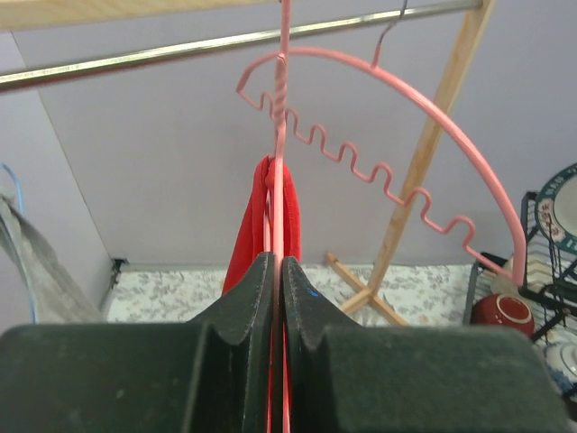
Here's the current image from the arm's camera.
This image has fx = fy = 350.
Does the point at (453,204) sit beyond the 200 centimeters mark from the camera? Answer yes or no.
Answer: No
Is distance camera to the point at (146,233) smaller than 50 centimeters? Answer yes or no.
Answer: No
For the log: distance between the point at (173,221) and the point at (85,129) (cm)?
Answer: Roughly 24.1 centimeters.
